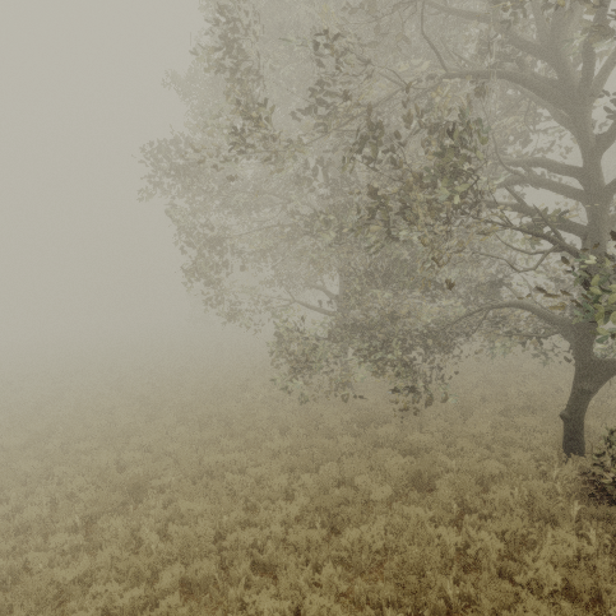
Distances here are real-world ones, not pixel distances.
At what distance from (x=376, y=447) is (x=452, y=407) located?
11.7 ft

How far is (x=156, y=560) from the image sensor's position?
601 centimetres

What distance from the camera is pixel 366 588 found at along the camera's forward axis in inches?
233

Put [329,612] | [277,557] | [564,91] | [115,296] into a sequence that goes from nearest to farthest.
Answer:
1. [329,612]
2. [277,557]
3. [564,91]
4. [115,296]

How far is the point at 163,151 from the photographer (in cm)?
1358

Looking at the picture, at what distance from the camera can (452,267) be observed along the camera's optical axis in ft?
45.7

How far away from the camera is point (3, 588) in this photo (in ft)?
20.4

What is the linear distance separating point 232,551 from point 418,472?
450 centimetres

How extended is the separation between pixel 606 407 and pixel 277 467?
9.87 metres

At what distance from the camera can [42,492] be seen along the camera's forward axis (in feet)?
29.6

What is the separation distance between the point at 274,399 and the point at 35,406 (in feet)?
35.1

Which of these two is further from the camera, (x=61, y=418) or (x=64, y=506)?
(x=61, y=418)

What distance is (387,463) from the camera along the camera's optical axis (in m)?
9.03

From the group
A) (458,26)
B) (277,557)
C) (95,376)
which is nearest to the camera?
(277,557)

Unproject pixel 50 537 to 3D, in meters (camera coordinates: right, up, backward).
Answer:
(-5.00, -4.46, -7.22)

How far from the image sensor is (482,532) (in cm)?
656

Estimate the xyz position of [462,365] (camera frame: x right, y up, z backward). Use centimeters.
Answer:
(714, -279, -1965)

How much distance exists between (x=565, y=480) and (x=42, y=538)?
10837 mm

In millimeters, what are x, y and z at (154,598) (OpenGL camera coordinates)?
(-2310, -4391, -5670)

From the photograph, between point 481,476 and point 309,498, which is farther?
point 481,476

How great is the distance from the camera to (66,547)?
7.02 meters

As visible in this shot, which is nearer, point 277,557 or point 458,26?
point 277,557
